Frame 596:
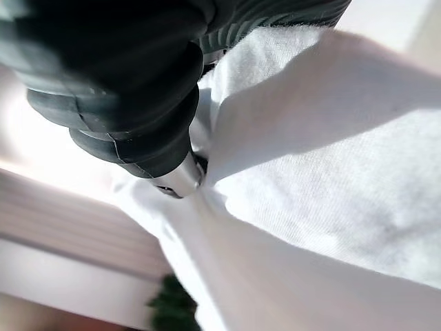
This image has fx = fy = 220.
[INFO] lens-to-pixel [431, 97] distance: 86 mm
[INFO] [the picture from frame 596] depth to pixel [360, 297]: 113 mm
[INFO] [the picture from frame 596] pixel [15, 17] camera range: 39 mm
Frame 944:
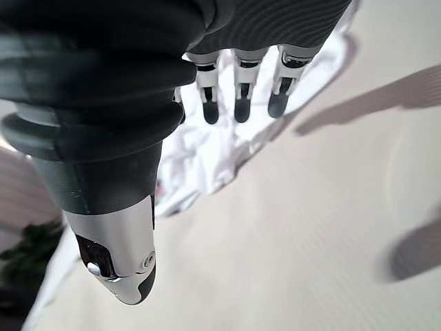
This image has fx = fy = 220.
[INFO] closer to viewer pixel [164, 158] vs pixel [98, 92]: Pixel [98, 92]
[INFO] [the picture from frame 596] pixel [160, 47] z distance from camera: 53 mm
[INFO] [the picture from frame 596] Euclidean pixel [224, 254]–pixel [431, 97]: 111 mm
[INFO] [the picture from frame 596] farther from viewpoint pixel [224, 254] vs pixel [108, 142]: Pixel [224, 254]
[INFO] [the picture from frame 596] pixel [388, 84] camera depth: 85 mm
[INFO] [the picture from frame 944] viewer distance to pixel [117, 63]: 47 mm
